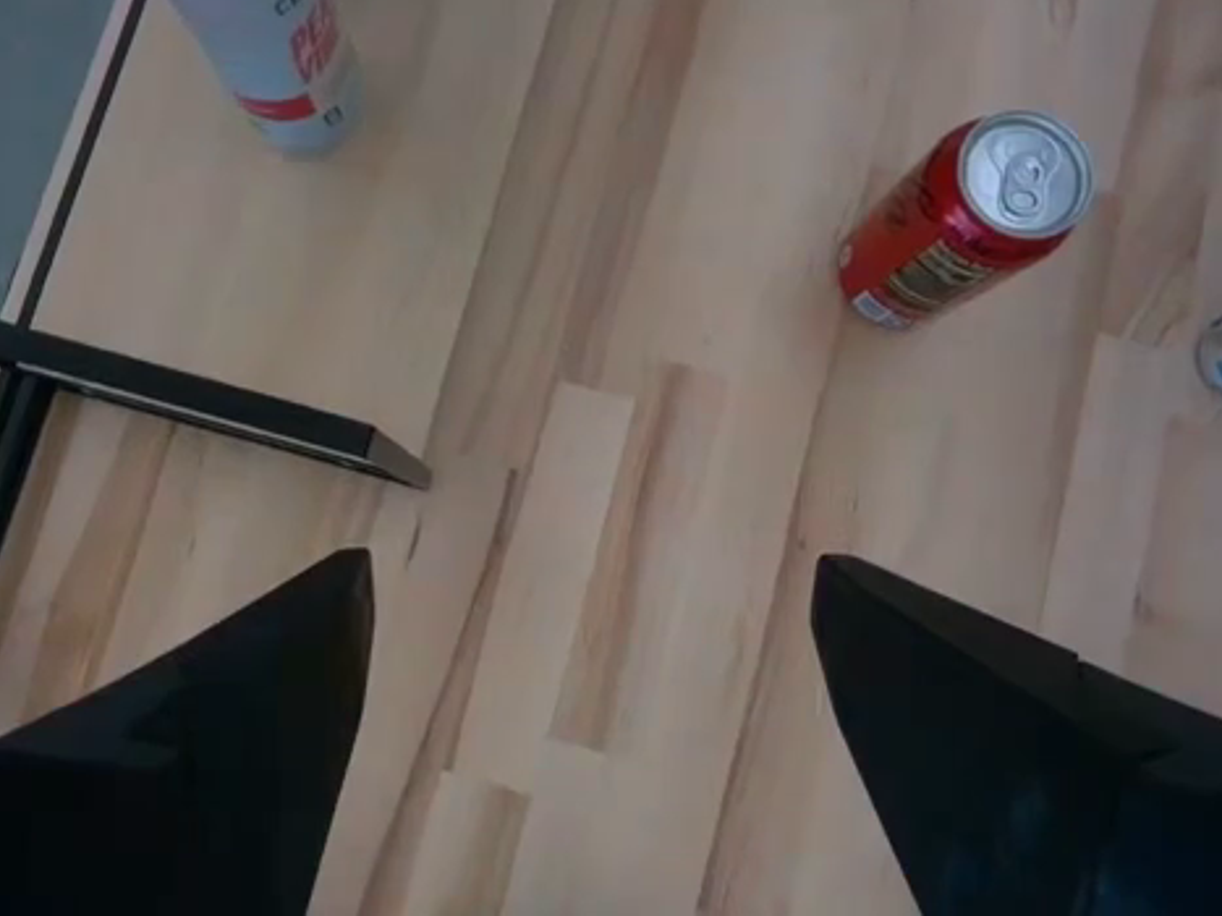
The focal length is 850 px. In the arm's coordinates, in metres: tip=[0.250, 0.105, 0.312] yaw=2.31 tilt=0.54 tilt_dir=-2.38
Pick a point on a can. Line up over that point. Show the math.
Can: at (990, 200)
Spot straight below the gripper: (574, 611)
Gap right in the image ≈ 0.165 m
Gap up in the image ≈ 0.158 m
Image right, in the arm's axes = (cos(yaw), sin(yaw)) = (cos(2.31), sin(2.31)) = (-0.674, 0.739)
Image up, in the arm's axes = (-sin(yaw), cos(yaw)) = (-0.739, -0.674)
Move = gap right * image right + gap up * image up = 0.165 * (-0.674, 0.739) + 0.158 * (-0.739, -0.674) = (-0.228, 0.015) m
Target = tip + move = (0.250, 0.105) + (-0.228, 0.015) = (0.022, 0.120) m
Length of the move = sqrt((-0.228)^2 + 0.015^2) = 0.228 m
Lined up already (within 0.02 m)? 0.228 >= 0.02, so no
